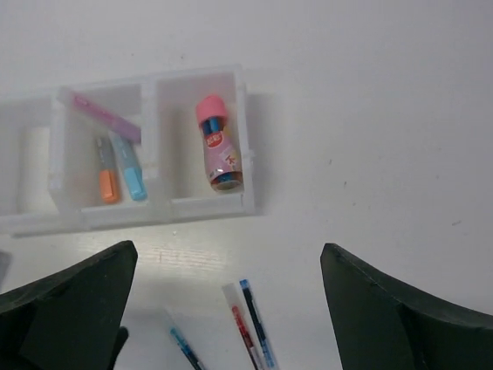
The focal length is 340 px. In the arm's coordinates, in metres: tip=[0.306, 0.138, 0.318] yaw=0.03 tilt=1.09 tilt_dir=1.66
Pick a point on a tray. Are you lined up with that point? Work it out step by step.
Tray: pixel (127, 218)
Where the gripper would land, going straight down: (262, 272)
Offset right in the image ~ -0.173 m
Offset up in the image ~ 0.067 m
Image right, in the arm's axes = (cos(yaw), sin(yaw)) = (cos(0.03), sin(0.03)) = (1.000, 0.030)
Image up, in the arm's axes = (-sin(yaw), cos(yaw)) = (-0.030, 1.000)
Move = offset right * image right + offset up * image up = -0.173 * (1.000, 0.030) + 0.067 * (-0.030, 1.000) = (-0.175, 0.062) m
Goal = tip + move = (0.306, 0.138) + (-0.175, 0.062) = (0.131, 0.200) m
Length of the move = sqrt((-0.175)**2 + 0.062**2) = 0.186 m
Lined up (within 0.02 m)? 0.186 >= 0.02, so no
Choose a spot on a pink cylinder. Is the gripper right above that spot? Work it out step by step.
Pink cylinder: pixel (217, 144)
Where the gripper would land, going straight down: (262, 272)
Offset right in the image ~ -0.053 m
Offset up in the image ~ 0.160 m
Image right, in the arm's axes = (cos(yaw), sin(yaw)) = (cos(0.03), sin(0.03)) = (1.000, 0.030)
Image up, in the arm's axes = (-sin(yaw), cos(yaw)) = (-0.030, 1.000)
Move = offset right * image right + offset up * image up = -0.053 * (1.000, 0.030) + 0.160 * (-0.030, 1.000) = (-0.058, 0.158) m
Goal = tip + move = (0.306, 0.138) + (-0.058, 0.158) = (0.248, 0.296) m
Length of the move = sqrt((-0.058)**2 + 0.158**2) = 0.168 m
Lined up (within 0.02 m)? 0.168 >= 0.02, so no
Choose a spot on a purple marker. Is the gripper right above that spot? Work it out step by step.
Purple marker: pixel (106, 114)
Where the gripper would land, going straight down: (262, 272)
Offset right in the image ~ -0.204 m
Offset up in the image ~ 0.204 m
Image right, in the arm's axes = (cos(yaw), sin(yaw)) = (cos(0.03), sin(0.03)) = (1.000, 0.030)
Image up, in the arm's axes = (-sin(yaw), cos(yaw)) = (-0.030, 1.000)
Move = offset right * image right + offset up * image up = -0.204 * (1.000, 0.030) + 0.204 * (-0.030, 1.000) = (-0.210, 0.198) m
Goal = tip + move = (0.306, 0.138) + (-0.210, 0.198) = (0.096, 0.336) m
Length of the move = sqrt((-0.210)**2 + 0.198**2) = 0.289 m
Lined up (within 0.02 m)? 0.289 >= 0.02, so no
